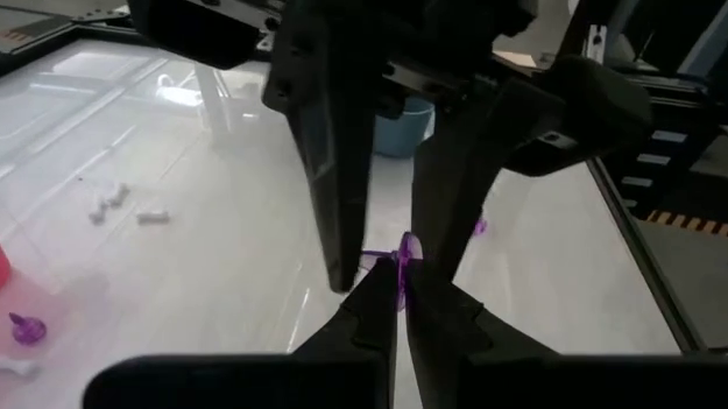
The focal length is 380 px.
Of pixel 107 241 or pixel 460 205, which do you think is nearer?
pixel 460 205

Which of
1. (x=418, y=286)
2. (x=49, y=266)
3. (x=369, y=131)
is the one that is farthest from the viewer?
(x=49, y=266)

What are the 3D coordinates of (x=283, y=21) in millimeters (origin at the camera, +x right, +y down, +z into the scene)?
(-24, -54, 111)

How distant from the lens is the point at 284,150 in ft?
1.314

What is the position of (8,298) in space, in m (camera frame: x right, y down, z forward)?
(-0.239, 0.063, 0.252)

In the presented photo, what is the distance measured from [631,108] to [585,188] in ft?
0.949

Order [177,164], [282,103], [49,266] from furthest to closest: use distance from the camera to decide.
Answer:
[177,164] > [49,266] > [282,103]

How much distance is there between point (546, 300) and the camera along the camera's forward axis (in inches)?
11.16

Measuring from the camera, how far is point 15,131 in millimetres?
391

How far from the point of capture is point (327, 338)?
62 millimetres

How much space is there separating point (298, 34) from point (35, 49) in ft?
1.979

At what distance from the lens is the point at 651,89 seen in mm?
555

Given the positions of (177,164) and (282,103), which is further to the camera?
(177,164)

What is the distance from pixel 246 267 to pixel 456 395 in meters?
0.247

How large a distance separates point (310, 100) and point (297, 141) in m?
0.020

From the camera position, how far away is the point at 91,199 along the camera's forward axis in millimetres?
326

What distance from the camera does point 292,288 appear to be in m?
0.275

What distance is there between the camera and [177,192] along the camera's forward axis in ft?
1.118

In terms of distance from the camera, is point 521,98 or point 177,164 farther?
point 177,164

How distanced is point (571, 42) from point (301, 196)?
417 millimetres

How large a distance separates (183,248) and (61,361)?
101 mm

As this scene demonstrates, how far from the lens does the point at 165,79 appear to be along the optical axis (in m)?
0.497

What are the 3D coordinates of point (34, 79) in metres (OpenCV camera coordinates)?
(-0.410, -0.155, 0.470)
